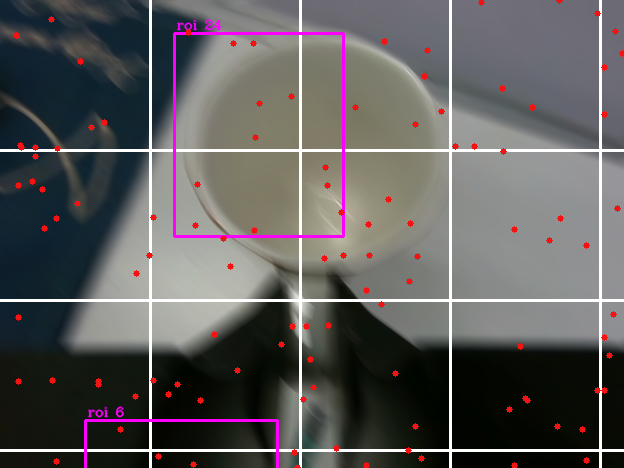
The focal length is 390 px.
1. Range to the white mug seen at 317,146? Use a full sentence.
The estimated depth of the white mug seen at 317,146 from the camera is 17.1 centimeters.
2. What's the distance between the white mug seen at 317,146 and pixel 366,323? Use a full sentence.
Between the white mug seen at 317,146 and pixel 366,323, the distance is 9.7 centimeters.
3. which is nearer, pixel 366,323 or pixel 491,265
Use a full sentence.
Out of pixel 366,323 and pixel 491,265, closest to the camera is pixel 366,323.
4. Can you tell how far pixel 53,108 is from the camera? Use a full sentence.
Pixel 53,108 appears at a camera distance of 36.9 centimeters.
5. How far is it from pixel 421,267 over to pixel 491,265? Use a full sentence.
The estimated distance from pixel 491,265 to pixel 421,267 is 6.9 centimeters.
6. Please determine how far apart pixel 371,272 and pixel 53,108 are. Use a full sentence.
Pixel 53,108 lies at a distance from pixel 371,272 of about 34.4 centimeters.
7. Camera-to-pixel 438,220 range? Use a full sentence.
The image puts pixel 438,220 at a depth of 37.1 centimeters.
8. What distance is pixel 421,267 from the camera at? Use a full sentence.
Relative to the camera, pixel 421,267 sits at a depth of 35.8 centimeters.
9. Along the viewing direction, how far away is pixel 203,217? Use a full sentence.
The range from the camera to pixel 203,217 is 35.4 centimeters.
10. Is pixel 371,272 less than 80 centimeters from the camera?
Yes
